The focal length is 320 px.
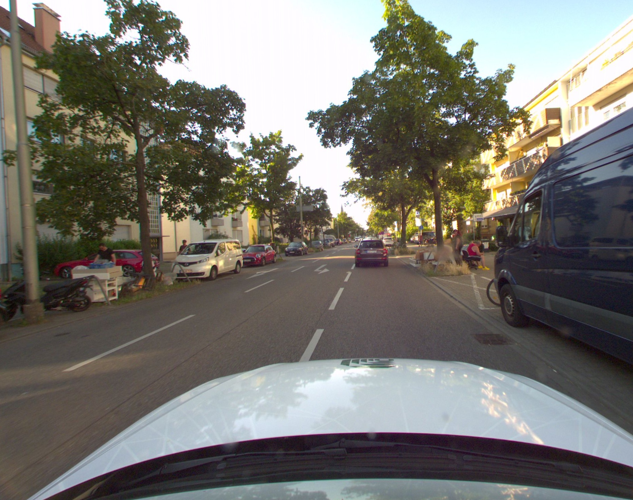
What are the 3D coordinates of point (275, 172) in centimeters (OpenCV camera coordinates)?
(-284, -574, 2454)

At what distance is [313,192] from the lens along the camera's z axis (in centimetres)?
4185

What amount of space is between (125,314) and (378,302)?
6.16 metres

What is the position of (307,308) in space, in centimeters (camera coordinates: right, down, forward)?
(-15, 126, 737)

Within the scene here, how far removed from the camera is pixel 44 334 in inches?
294

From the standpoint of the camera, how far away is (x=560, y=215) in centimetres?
332

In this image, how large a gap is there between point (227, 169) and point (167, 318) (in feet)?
25.0

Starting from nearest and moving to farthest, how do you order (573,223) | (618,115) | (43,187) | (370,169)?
(618,115) < (573,223) < (370,169) < (43,187)

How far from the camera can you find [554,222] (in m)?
3.45

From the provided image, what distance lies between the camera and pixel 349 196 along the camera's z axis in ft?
101

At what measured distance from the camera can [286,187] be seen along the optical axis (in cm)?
2624

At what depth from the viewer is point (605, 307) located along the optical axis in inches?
106

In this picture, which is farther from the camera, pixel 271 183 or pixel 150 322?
pixel 271 183

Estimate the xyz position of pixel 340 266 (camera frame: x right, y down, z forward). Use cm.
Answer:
(137, 86, 1725)

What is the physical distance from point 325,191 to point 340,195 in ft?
42.3

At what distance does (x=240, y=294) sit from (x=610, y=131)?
367 inches

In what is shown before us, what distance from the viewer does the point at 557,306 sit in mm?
3499

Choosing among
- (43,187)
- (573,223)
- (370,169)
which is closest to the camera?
(573,223)

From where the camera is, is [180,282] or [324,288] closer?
[324,288]

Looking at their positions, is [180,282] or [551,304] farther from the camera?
[180,282]

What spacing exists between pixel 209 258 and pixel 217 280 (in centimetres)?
104

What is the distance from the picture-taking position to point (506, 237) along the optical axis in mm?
4748

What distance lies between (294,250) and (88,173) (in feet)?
77.8
